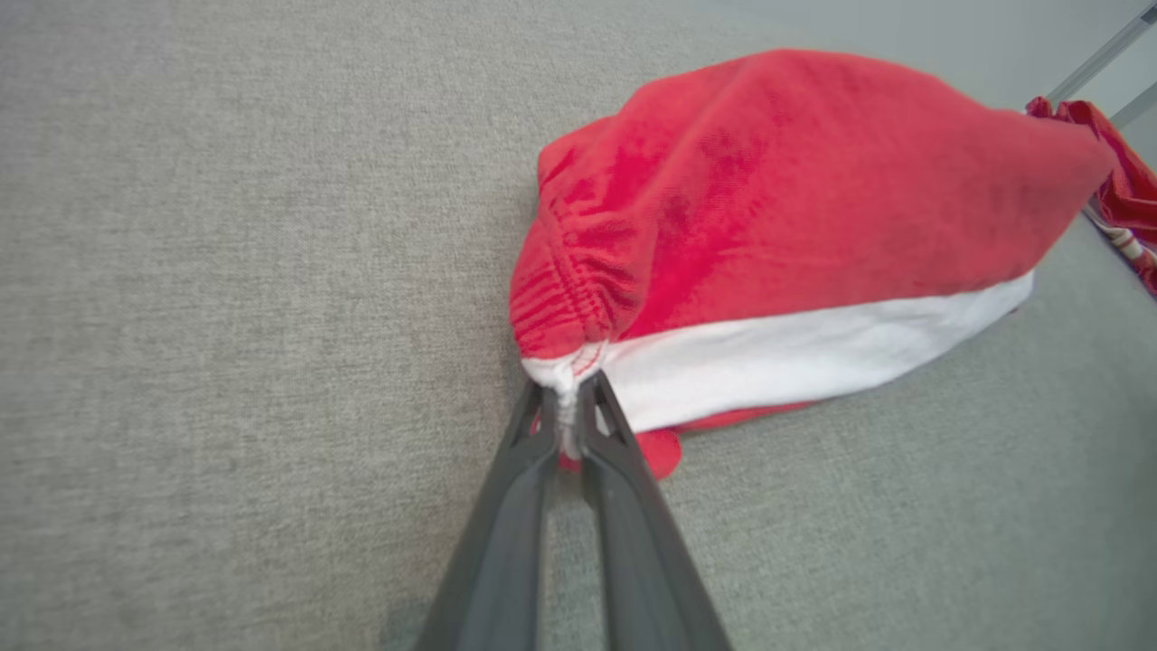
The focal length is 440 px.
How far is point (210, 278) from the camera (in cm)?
11.2
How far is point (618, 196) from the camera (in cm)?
11.1
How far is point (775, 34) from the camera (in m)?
0.334
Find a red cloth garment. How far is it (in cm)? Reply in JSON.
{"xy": [805, 215], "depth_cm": 12.1}
